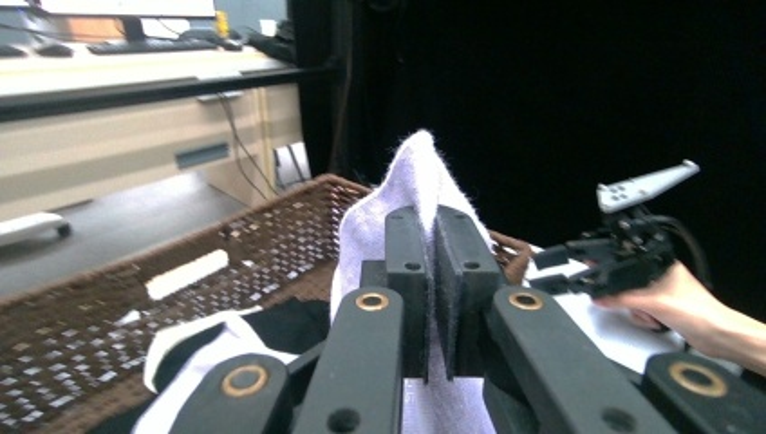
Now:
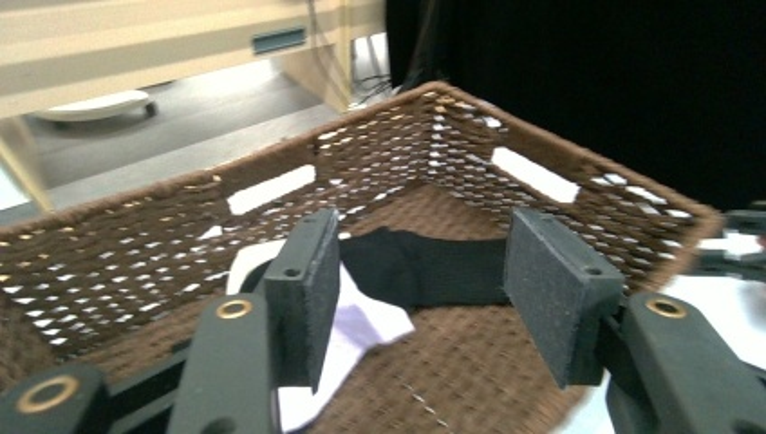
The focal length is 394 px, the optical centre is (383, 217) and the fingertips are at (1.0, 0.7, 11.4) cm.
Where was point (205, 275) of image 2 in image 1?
[121, 362]
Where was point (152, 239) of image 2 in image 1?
[70, 328]
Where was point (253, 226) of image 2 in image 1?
[171, 309]
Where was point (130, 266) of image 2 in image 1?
[45, 356]
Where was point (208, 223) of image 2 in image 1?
[127, 308]
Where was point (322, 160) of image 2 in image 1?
[233, 244]
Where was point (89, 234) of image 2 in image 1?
[7, 326]
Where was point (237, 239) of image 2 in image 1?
[156, 322]
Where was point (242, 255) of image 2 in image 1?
[160, 338]
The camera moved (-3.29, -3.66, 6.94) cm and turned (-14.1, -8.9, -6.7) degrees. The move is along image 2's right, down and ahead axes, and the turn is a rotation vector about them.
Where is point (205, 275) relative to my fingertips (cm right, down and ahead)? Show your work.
Match in image 1: (121, 362)
Lens distortion: small
With the camera's turn undone = (121, 362) rotated by (14.1, 8.9, 6.7) degrees = (203, 228)
Parallax in y = 228 − 275 = -47 px
Pixels from centre = 228 − 217 = 11 px
Depth = (focal length × move down − pixels from centre × move ahead) ÷ parallax = (394 × (-3.66) − 11 × 6.94) ÷ (-47) = (-1442.04 − 76.34) ÷ (-47) = -1518.38 ÷ (-47) = 32.3 cm
Right of the camera ≈ -14.8 cm
Down from the camera ≈ 4.8 cm
From the fingertips = (right, down, depth) − fingertips = (-14.8, 4.8, 32.3) − (1.0, 0.7, 11.4) = (-15.8, 4.1, 20.9) cm
If I closed now, would that point be between the fingertips? no
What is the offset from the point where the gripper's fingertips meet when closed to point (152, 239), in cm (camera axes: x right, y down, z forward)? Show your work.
Match in image 1: (70, 328)
Lens distortion: small
With the camera's turn undone = (70, 328) rotated by (14.1, 8.9, 6.7) degrees = (162, 193)
Parallax in y = 193 − 239 = -46 px
Pixels from centre = 193 − 217 = -24 px
Depth = (focal length × move down − pixels from centre × move ahead) ÷ parallax = (394 × (-3.66) − (-24) × 6.94) ÷ (-46) = (-1442.04 − (-166.56)) ÷ (-46) = -1275.48 ÷ (-46) = 27.7 cm
Right of the camera = (x − centre x) × depth ÷ focal length = (152 − 383) × 27.7 ÷ 394 = -16.2 cm
Down from the camera = (y − centre y) × depth ÷ focal length = (239 − 217) × 27.7 ÷ 394 = 1.5 cm
From the fingertips = (right, down, depth) − fingertips = (-16.2, 1.5, 27.7) − (1.0, 0.7, 11.4) = (-17.2, 0.8, 16.3) cm
If I closed now, would that point be between the fingertips? no
